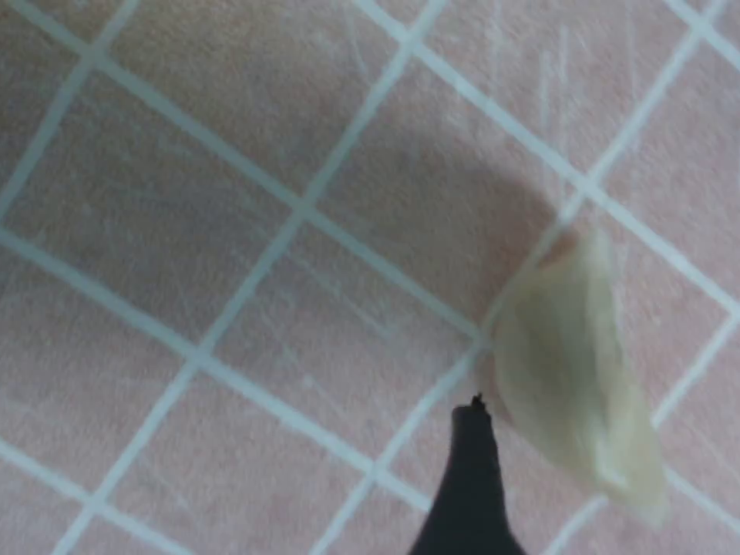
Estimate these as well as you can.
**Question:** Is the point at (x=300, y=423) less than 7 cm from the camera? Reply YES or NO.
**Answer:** NO

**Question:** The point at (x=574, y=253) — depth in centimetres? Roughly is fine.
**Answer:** 16

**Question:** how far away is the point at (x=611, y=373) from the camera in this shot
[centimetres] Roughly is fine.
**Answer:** 17

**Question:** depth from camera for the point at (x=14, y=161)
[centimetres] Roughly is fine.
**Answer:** 15

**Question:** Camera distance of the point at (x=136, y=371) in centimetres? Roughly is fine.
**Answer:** 16

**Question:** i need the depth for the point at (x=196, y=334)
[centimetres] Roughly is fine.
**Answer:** 16

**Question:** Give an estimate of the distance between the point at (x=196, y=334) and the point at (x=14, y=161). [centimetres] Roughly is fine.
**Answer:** 5

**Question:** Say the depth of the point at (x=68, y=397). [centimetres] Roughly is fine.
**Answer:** 16

